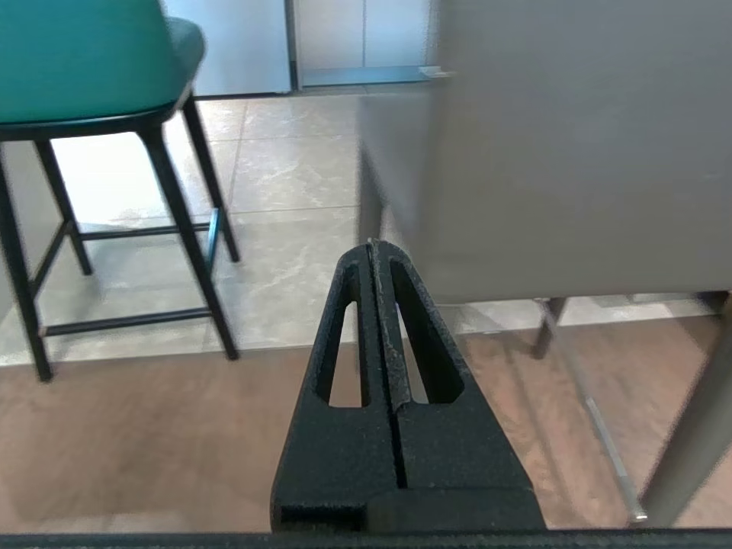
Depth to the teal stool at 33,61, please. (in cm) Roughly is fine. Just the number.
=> 61
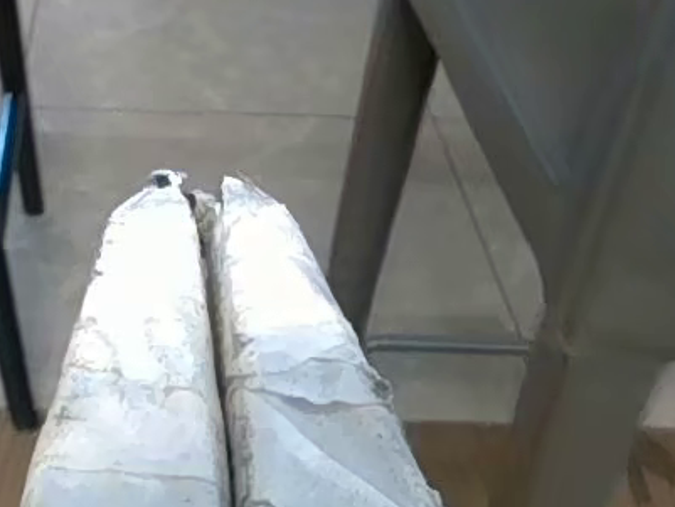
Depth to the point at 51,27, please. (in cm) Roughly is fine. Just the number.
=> 171
